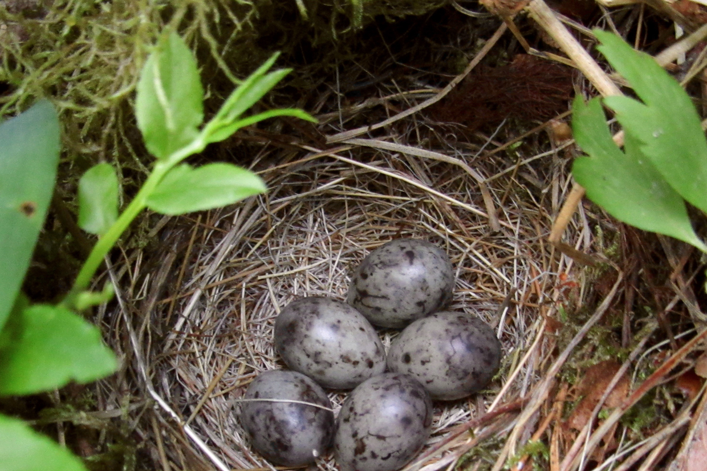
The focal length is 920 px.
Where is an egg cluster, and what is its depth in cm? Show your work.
Pixel: (368, 366)
Edge pixels: (262, 455), (452, 285)
Apparent size = √((452 - 262)² + (455 - 285)²) = 255 px
Real size ≈ 4.2 cm
Distance from the camera = focal length × real size / apparent size = 920 × 4.2 / 255 = 15.2 cm
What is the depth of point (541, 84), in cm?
14.0
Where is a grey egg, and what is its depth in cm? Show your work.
Pixel: (328, 342)
Edge pixels: (276, 319), (384, 369)
Apparent size = √((384 - 276)² + (369 - 319)²) = 119 px
Real size ≈ 2.0 cm
Distance from the camera = focal length × real size / apparent size = 920 × 2.0 / 119 = 15.5 cm
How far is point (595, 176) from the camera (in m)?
0.104
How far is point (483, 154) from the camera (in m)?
0.157
